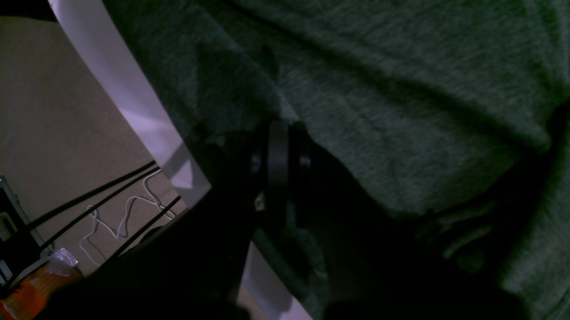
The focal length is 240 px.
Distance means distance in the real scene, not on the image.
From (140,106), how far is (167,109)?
0.020 meters

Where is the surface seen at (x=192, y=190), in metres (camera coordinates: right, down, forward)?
(-0.055, 0.018, 0.144)

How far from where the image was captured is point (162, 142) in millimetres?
138

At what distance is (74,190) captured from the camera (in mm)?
1089

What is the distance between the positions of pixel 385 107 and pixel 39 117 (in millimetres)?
1405

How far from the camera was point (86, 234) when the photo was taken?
3.815ft

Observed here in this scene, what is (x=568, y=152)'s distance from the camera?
0.090 meters

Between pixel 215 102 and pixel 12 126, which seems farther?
pixel 12 126

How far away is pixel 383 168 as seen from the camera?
4.44 inches

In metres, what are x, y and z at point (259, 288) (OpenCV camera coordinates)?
(-0.016, 0.080, 0.152)

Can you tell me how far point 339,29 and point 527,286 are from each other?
13.2 centimetres

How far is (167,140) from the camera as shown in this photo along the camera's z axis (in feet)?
0.450

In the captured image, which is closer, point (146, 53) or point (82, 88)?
point (146, 53)

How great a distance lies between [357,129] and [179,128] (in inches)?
3.54

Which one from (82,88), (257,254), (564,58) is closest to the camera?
(564,58)

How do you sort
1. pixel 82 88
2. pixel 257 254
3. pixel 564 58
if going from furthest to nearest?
1. pixel 82 88
2. pixel 257 254
3. pixel 564 58

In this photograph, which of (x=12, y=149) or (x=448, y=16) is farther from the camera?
(x=12, y=149)

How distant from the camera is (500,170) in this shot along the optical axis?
0.104 metres

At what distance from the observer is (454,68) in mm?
97

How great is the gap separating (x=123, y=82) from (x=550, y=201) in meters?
0.202

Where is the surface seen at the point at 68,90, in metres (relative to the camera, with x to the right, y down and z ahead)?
(-0.843, -0.274, 0.938)

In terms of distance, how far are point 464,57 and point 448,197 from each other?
6.0 centimetres

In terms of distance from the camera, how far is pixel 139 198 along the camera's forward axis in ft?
3.382
